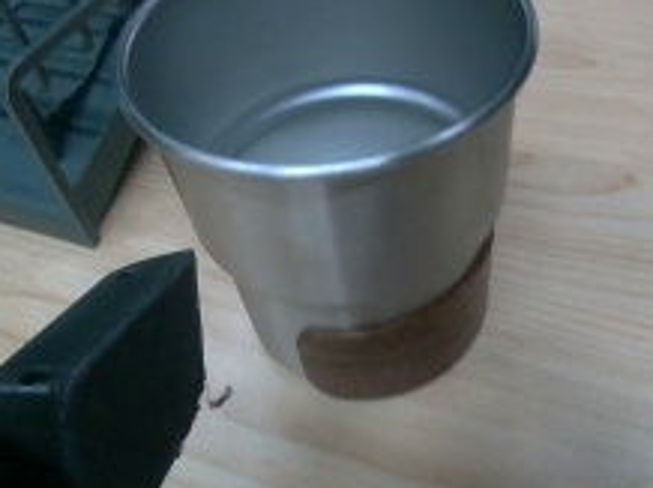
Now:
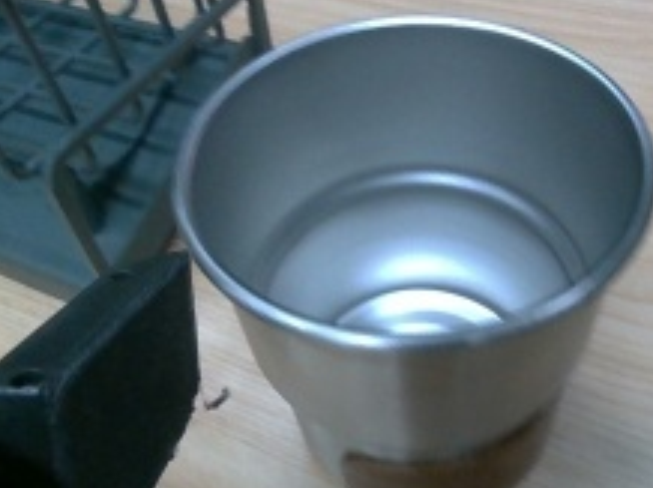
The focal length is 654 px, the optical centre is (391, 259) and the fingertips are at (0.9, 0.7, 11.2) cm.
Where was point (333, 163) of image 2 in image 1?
[269, 75]
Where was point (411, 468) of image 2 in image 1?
[359, 332]
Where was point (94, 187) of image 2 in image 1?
[51, 118]
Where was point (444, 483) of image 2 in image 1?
[392, 346]
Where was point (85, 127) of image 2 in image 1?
[38, 45]
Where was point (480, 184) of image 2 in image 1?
[402, 91]
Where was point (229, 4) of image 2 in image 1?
out of view
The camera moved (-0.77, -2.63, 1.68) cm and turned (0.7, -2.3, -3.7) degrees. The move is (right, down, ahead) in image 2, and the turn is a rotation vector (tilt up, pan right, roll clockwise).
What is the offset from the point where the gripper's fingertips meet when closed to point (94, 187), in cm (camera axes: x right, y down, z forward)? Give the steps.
Match in image 1: (51, 118)
Lens distortion: small
Without the rotation = (51, 118) rotated by (-0.7, 2.3, 3.7) degrees = (94, 109)
Shift in y = 109 - 187 = -78 px
Pixels from centre = 109 - 259 = -150 px
Depth = (focal length * move down - pixels from centre * move ahead) / shift = (654 * (-2.63) - (-150) * 1.68) / (-78) = (-1720.02 - (-252)) / (-78) = -1468.02 / (-78) = 18.8 cm
Right of the camera = (x - centre x) * depth / focal length = (94 - 391) * 18.8 / 654 = -8.5 cm
Down from the camera = (y - centre y) * depth / focal length = (187 - 259) * 18.8 / 654 = -2.1 cm
From the fingertips = (right, down, depth) - fingertips = (-8.5, -2.1, 18.8) - (0.9, 0.7, 11.2) = (-9.4, -2.8, 7.6) cm
Would the fingertips close on that exact spot? no
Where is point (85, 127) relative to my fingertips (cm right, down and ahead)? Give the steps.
Match in image 1: (38, 45)
Lens distortion: small
Without the rotation = (38, 45) rotated by (-0.7, 2.3, 3.7) degrees = (86, 37)
Shift in y = 37 - 127 = -90 px
Pixels from centre = 37 - 259 = -222 px
Depth = (focal length * move down - pixels from centre * move ahead) / shift = (654 * (-2.63) - (-222) * 1.68) / (-90) = (-1720.02 - (-372.96)) / (-90) = -1347.06 / (-90) = 15.0 cm
Right of the camera = (x - centre x) * depth / focal length = (85 - 391) * 15.0 / 654 = -7.0 cm
Down from the camera = (y - centre y) * depth / focal length = (127 - 259) * 15.0 / 654 = -3.0 cm
From the fingertips = (right, down, depth) - fingertips = (-7.0, -3.0, 15.0) - (0.9, 0.7, 11.2) = (-7.9, -3.7, 3.8) cm
Would the fingertips close on that exact spot? no
